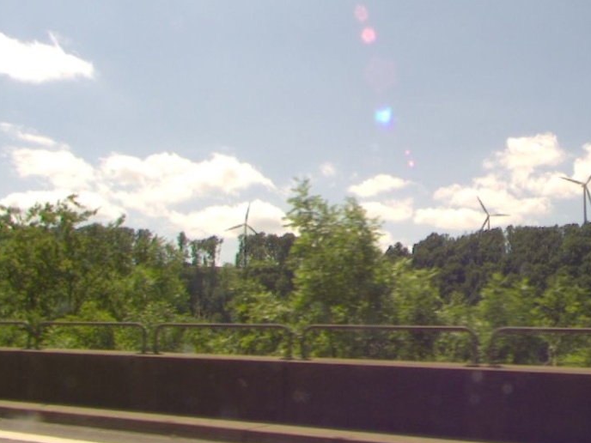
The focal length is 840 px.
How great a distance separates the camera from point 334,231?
15598 mm

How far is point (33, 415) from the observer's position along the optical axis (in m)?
11.7

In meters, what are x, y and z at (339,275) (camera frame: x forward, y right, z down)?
(15.23, 0.81, 0.93)

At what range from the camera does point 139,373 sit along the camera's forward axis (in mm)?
11487

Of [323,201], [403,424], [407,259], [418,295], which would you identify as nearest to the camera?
[403,424]

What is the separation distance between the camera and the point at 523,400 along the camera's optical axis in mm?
7946

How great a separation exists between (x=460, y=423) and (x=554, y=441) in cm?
105

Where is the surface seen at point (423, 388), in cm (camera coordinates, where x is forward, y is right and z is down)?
(875, 135, 170)

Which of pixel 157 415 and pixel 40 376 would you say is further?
pixel 40 376

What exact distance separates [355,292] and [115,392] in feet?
18.1

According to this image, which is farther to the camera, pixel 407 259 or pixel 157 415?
pixel 407 259

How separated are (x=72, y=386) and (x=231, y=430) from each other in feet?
12.1

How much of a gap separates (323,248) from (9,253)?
18730mm

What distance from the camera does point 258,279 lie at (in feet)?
75.9

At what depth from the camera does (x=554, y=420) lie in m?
7.73

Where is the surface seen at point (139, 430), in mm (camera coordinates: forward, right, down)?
(10422, -1827, 2421)

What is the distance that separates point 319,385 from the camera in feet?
31.4

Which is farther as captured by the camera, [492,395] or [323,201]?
[323,201]

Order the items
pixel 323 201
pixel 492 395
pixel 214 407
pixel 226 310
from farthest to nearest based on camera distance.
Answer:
pixel 226 310, pixel 323 201, pixel 214 407, pixel 492 395

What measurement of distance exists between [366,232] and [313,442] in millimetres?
7532

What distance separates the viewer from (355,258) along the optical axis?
15813 mm

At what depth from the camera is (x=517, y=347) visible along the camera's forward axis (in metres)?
13.5

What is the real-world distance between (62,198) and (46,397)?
1961cm
